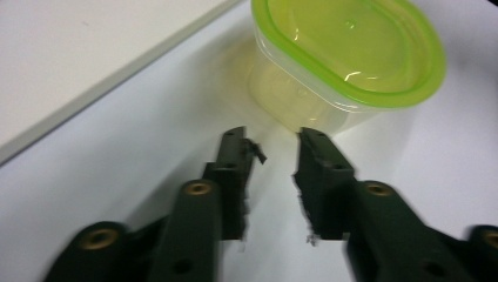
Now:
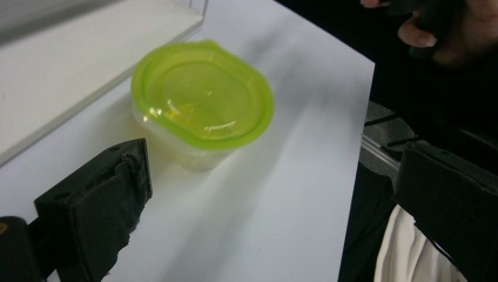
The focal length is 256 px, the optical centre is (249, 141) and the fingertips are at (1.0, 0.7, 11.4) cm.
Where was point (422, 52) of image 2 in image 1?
out of view
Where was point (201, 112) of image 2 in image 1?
[340, 50]
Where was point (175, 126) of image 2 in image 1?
[317, 64]
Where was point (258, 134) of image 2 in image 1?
[430, 92]
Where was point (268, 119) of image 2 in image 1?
[440, 75]
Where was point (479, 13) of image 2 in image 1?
out of view
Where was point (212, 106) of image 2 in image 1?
[352, 44]
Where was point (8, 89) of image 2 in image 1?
[92, 16]
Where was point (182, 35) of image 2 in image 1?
out of view
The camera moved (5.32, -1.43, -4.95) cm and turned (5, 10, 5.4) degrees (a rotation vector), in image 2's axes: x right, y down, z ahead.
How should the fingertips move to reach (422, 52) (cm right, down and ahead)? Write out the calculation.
Match in image 1: out of view, so can't triangulate
Depth by eye ≈ 26.6 cm
Right of the camera ≈ 18.2 cm
Down from the camera ≈ -9.4 cm
Offset = (right, down, depth) - fingertips = (18.2, -9.4, 26.6) - (1.0, 0.7, 11.4) = (17.2, -10.1, 15.2) cm
Between the fingers? no
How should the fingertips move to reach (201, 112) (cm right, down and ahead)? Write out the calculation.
Match in image 1: (340, 50)
Lens distortion: small
Without the rotation = (340, 50) rotated by (-5, -10, -5.4) degrees = (283, 72)
Disparity in x = 283 - 201 = 82 px
Pixels from centre = 283 - 249 = 34 px
Depth = (focal length · move right - pixels from centre · move ahead) / disparity = (256 · 5.32 - 34 · (-4.95)) / 82 = (1361.92 - (-168.3)) / 82 = 1530.22 / 82 = 18.7 cm
Right of the camera = (x - centre x) · depth / focal length = (201 - 249) · 18.7 / 256 = -3.5 cm
Down from the camera = (y - centre y) · depth / focal length = (112 - 141) · 18.7 / 256 = -2.1 cm
Offset = (right, down, depth) - fingertips = (-3.5, -2.1, 18.7) - (1.0, 0.7, 11.4) = (-4.5, -2.8, 7.3) cm
Between the fingers? no
